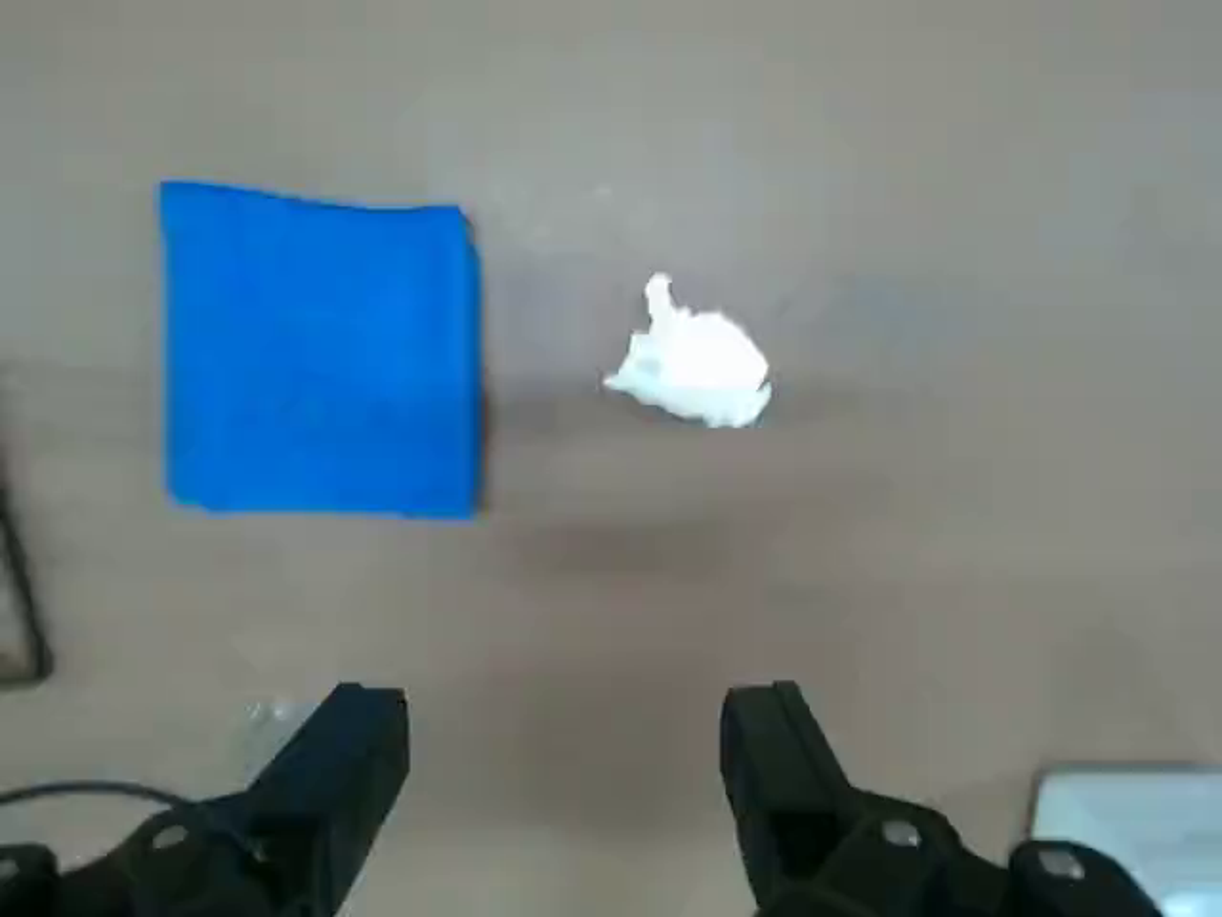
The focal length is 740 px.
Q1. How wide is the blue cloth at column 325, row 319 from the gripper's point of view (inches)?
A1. 6.9 in.

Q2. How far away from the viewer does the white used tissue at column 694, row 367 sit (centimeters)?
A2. 44.0 cm.

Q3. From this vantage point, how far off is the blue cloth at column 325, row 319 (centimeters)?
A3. 42.0 cm.

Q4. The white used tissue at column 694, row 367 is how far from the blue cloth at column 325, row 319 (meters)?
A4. 0.214 m.

